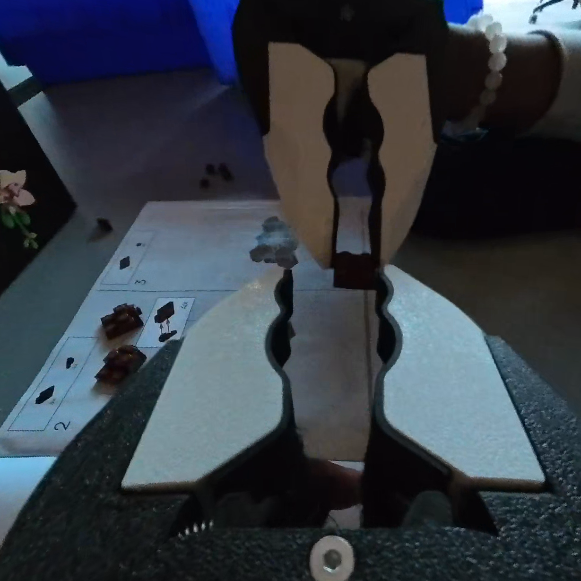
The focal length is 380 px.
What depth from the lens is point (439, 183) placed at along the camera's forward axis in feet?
0.877

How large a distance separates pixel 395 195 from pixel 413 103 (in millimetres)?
43

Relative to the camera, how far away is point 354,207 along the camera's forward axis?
0.932 ft

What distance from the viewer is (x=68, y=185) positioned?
1.143 feet

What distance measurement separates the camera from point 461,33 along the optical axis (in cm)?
23.0

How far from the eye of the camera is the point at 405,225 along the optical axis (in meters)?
0.147

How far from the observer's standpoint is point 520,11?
287.2cm

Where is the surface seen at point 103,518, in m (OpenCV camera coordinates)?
(-0.028, 0.035, 0.062)

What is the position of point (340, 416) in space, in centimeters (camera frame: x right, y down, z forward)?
(2.5, 5.8, 17.2)

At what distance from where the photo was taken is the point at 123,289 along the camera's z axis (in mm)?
250

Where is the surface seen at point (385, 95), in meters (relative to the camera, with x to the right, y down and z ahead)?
(0.040, -0.080, 0.153)

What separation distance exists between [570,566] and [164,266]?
0.818 ft

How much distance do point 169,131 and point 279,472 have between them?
0.408 meters

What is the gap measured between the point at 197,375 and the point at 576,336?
0.199 meters

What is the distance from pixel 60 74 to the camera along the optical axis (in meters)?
0.529

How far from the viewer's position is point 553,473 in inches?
2.28
